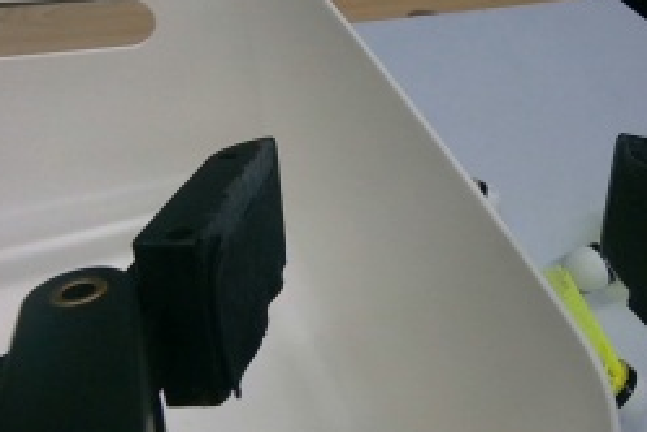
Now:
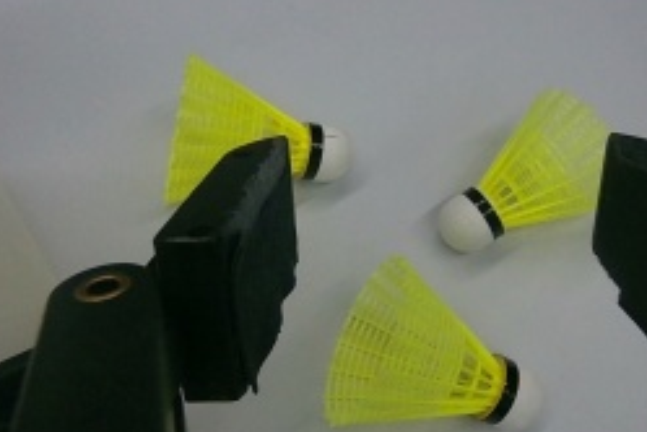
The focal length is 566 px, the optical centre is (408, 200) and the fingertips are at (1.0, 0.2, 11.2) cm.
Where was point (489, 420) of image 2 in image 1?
[612, 407]
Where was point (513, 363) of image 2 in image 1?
[631, 366]
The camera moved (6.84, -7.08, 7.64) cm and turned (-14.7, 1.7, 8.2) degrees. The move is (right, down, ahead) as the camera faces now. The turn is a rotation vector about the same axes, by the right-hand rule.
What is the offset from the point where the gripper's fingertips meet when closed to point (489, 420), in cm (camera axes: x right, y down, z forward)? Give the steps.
Match in image 1: (612, 407)
Lens distortion: small
Corrected for the turn = (612, 407) rotated by (14.7, -1.7, -8.2) degrees = (599, 225)
Shift in y = 225 - 420 = -195 px
Pixels from centre = 225 - 200 = 25 px
Depth = (focal length * move down - pixels from centre * move ahead) / shift = (566 * (-7.08) - 25 * 7.64) / (-195) = (-4007.28 - 191) / (-195) = -4198.28 / (-195) = 21.5 cm
Right of the camera = (x - centre x) * depth / focal length = (489 - 408) * 21.5 / 566 = 3.1 cm
Down from the camera = (y - centre y) * depth / focal length = (420 - 200) * 21.5 / 566 = 8.4 cm
Offset = (right, down, depth) - fingertips = (3.1, 8.4, 21.5) - (1.0, 0.2, 11.2) = (2.1, 8.2, 10.3) cm
Between the fingers? no
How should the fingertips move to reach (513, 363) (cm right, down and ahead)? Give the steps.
Match in image 1: (631, 366)
Lens distortion: small
Corrected for the turn = (631, 366) rotated by (14.7, -1.7, -8.2) degrees = (615, 185)
Shift in y = 185 - 363 = -178 px
Pixels from centre = 185 - 200 = -15 px
Depth = (focal length * move down - pixels from centre * move ahead) / shift = (566 * (-7.08) - (-15) * 7.64) / (-178) = (-4007.28 - (-114.6)) / (-178) = -3892.68 / (-178) = 21.9 cm
Right of the camera = (x - centre x) * depth / focal length = (513 - 408) * 21.9 / 566 = 4.1 cm
Down from the camera = (y - centre y) * depth / focal length = (363 - 200) * 21.9 / 566 = 6.3 cm
Offset = (right, down, depth) - fingertips = (4.1, 6.3, 21.9) - (1.0, 0.2, 11.2) = (3.1, 6.1, 10.7) cm
Between the fingers? no
